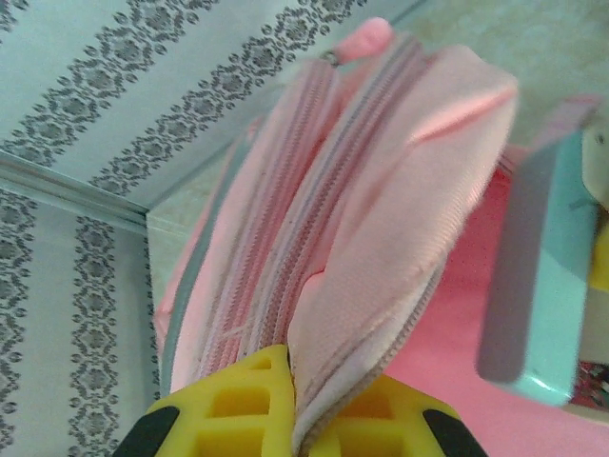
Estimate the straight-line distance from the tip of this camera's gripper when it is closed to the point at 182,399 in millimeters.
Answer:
35

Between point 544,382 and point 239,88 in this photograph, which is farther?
point 239,88

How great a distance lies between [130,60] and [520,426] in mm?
557

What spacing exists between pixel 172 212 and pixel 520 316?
591 mm

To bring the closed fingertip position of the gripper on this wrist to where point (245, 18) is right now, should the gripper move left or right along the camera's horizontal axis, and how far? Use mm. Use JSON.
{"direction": "left", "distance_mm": 67}

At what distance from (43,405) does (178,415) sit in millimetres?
545

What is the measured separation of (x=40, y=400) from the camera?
47.1cm

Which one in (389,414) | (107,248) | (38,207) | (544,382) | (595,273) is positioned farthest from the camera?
(107,248)

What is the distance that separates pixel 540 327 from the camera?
0.17 metres

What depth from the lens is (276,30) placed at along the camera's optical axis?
496 mm

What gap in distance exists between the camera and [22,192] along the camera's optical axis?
22.63 inches

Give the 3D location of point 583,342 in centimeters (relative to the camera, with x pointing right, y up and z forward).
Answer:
(14.5, -5.6, 18.8)

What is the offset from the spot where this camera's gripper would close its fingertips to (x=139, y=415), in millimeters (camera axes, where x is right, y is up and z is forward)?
(-242, -245, 470)

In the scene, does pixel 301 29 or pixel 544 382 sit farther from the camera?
pixel 301 29

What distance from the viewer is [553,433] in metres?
0.24

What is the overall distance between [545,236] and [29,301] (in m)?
0.61

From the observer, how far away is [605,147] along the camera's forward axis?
202mm

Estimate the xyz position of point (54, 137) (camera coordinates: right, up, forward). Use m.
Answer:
(-0.361, 0.139, 0.549)

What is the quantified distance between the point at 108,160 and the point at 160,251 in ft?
0.57

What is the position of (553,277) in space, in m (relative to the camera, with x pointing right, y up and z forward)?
(0.122, -0.022, 0.177)

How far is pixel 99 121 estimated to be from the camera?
0.55 m

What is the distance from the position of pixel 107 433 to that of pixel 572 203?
60.0cm

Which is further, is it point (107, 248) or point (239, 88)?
point (107, 248)

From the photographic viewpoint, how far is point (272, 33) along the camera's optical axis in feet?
1.64

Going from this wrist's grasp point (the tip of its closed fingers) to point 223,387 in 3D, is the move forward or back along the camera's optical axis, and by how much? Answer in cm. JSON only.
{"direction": "back", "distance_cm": 2.2}

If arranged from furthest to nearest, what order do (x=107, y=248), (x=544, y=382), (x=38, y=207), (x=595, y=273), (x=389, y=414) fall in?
(x=107, y=248) → (x=38, y=207) → (x=595, y=273) → (x=544, y=382) → (x=389, y=414)

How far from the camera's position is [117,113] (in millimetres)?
543
